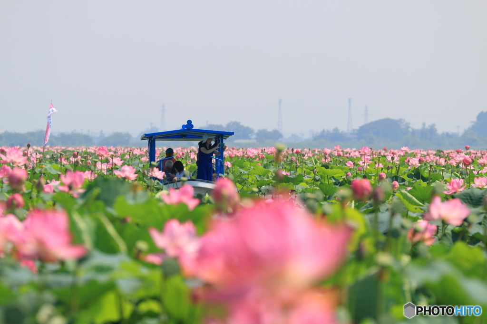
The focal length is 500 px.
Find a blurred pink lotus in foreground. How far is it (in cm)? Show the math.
Location: (46, 238)
Opposite edges: (17, 231), (85, 248)
Size in pixels = √((85 − 17)² + (248 − 231)²) = 70 px
Actual size ≈ 20.0 cm
Depth = focal length × actual size ÷ size in pixels = 500 × 20.0 ÷ 70 = 142.9 cm
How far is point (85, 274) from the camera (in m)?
1.574
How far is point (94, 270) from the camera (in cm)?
159.1
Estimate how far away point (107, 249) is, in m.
1.730
